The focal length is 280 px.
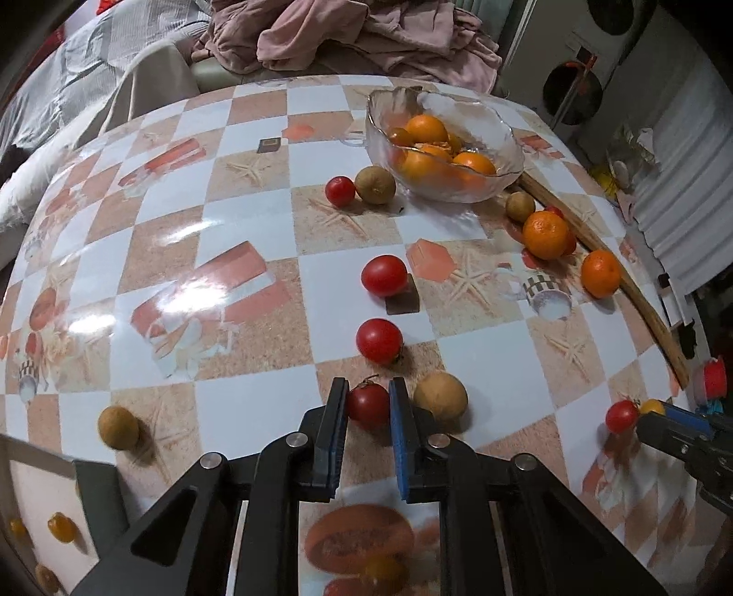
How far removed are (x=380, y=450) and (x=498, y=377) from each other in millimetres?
77

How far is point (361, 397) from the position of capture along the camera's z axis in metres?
0.115

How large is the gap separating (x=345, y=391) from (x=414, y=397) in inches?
1.35

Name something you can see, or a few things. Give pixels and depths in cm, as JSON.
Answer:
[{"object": "checkered table", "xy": [256, 229], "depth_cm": 16.7}, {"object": "red cherry tomato", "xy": [369, 405], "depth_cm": 11.4}, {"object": "tan round fruit", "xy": [440, 395], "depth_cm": 11.9}, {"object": "brown fruit", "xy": [374, 184], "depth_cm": 16.9}]

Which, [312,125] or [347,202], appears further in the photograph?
[312,125]

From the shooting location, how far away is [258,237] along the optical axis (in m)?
0.164

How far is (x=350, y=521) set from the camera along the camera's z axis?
0.108 m

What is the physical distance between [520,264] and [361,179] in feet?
0.415

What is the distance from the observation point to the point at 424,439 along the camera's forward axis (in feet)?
0.269

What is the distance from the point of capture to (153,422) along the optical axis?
0.365ft

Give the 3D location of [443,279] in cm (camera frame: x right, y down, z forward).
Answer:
(4.5, -2.0, 16.8)

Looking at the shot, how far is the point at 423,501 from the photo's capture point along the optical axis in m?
0.068

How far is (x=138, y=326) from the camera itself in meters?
0.130

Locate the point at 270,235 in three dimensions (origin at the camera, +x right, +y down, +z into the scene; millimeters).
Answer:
(-62, -49, 166)

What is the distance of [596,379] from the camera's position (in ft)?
0.504

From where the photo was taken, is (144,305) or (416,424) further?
(144,305)

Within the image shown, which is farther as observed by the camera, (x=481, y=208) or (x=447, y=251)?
(x=481, y=208)

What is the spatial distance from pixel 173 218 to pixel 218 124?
14.1 centimetres
